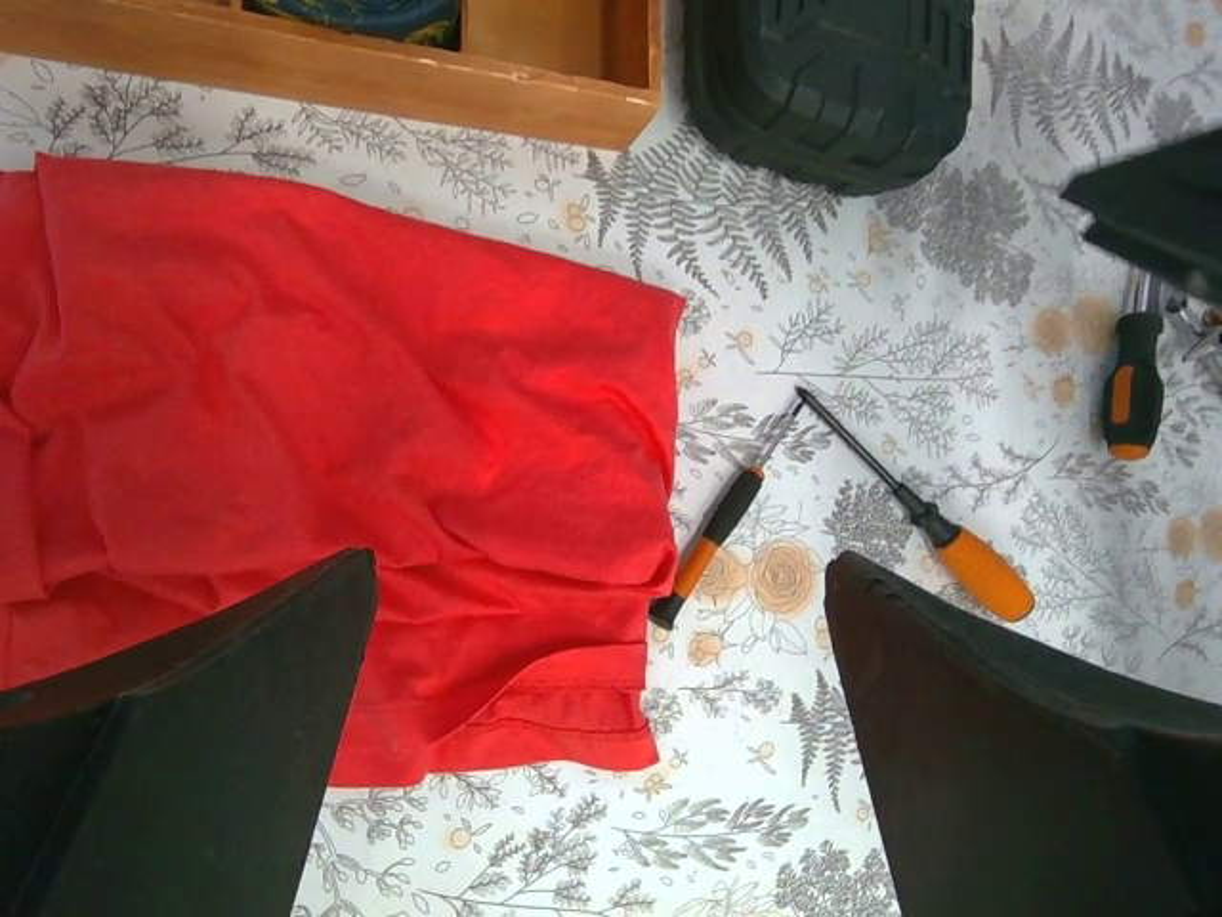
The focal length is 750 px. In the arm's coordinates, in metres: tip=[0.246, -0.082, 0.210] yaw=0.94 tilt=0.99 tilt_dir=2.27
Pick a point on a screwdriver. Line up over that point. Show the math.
Screwdriver: at (982, 572)
Where the gripper would land: (463, 540)
Gap right in the image ≈ 0.288 m
Gap up in the image ≈ -0.020 m
Image right, in the arm's axes = (cos(yaw), sin(yaw)) = (cos(0.94), sin(0.94)) = (0.590, 0.808)
Image up, in the arm's axes = (-sin(yaw), cos(yaw)) = (-0.808, 0.590)
Move = gap right × image right + gap up × image up = 0.288 × (0.590, 0.808) + (-0.020) × (-0.808, 0.590) = (0.186, 0.221) m
Target = tip + move = (0.246, -0.082) + (0.186, 0.221) = (0.432, 0.139) m
Distance to move = √(0.186² + 0.221²) = 0.289 m
Already lined up (within 0.02 m)? 0.289 ≥ 0.02, so no
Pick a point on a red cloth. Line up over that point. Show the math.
Red cloth: at (260, 373)
Where the gripper would land: (463, 540)
Gap right in the image ≈ -0.079 m
Gap up in the image ≈ 0.064 m
Image right, in the arm's axes = (cos(yaw), sin(yaw)) = (cos(0.94), sin(0.94)) = (0.590, 0.808)
Image up, in the arm's axes = (-sin(yaw), cos(yaw)) = (-0.808, 0.590)
Move = gap right × image right + gap up × image up = -0.079 × (0.590, 0.808) + 0.064 × (-0.808, 0.590) = (-0.098, -0.026) m
Target = tip + move = (0.246, -0.082) + (-0.098, -0.026) = (0.148, -0.108) m
Distance to move = √((-0.098)² + (-0.026)²) = 0.101 m
Already lined up (within 0.02 m)? 0.101 ≥ 0.02, so no
